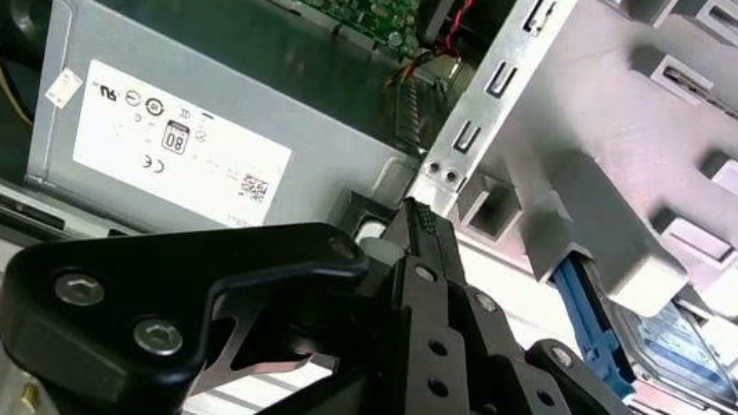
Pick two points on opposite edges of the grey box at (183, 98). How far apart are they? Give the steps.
Actual size ≈ 15.1 cm
Edges: (37, 108), (383, 85)
Apparent size = √((383 − 37)² + (108 − 85)²) = 347 px
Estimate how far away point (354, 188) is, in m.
0.216
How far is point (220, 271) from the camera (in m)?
0.095
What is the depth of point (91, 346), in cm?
7.1
